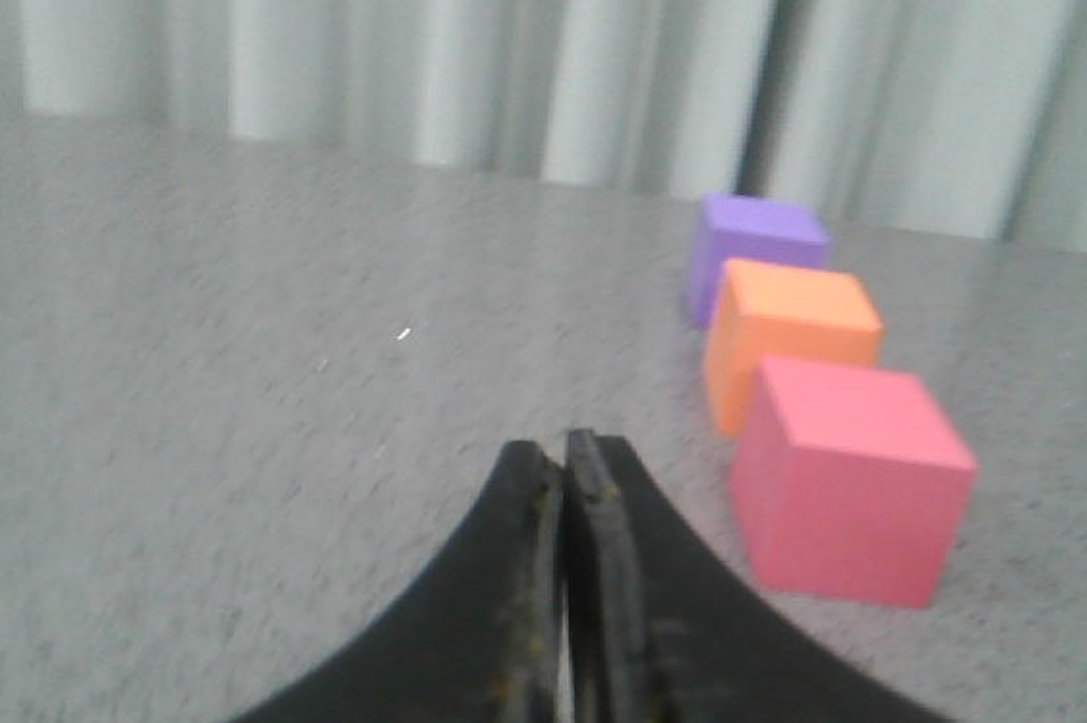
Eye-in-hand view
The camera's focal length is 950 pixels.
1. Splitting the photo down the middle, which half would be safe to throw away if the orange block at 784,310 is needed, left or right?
left
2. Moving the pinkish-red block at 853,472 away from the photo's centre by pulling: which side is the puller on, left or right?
right
